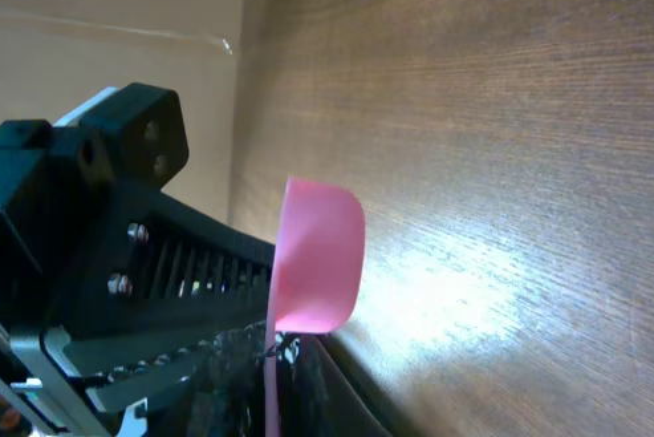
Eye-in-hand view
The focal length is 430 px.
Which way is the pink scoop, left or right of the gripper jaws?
right

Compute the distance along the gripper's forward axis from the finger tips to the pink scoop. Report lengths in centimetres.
1.7

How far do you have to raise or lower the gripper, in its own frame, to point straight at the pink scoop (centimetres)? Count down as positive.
-1.4

